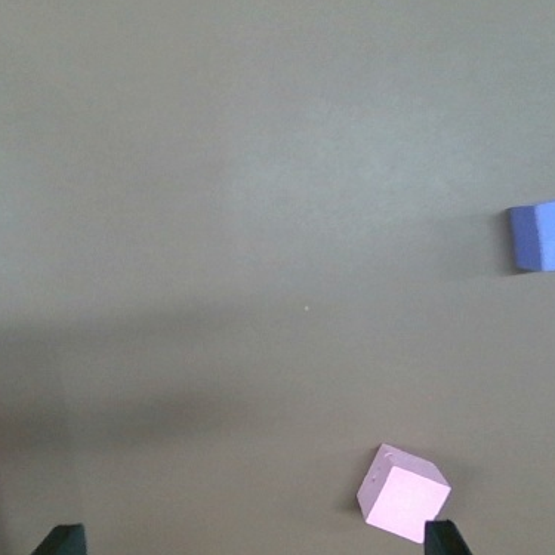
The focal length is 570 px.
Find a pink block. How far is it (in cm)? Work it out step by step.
Location: (404, 489)
Edges: (366, 476), (437, 512)
Apparent size = √((437 - 366)² + (512 - 476)²) = 80 px
Actual size ≈ 7.5 cm
Distance from the camera = focal length × actual size / apparent size = 570 × 7.5 / 80 = 53.4 cm
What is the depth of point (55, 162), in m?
0.528
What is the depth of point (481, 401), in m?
0.575
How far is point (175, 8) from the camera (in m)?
0.511
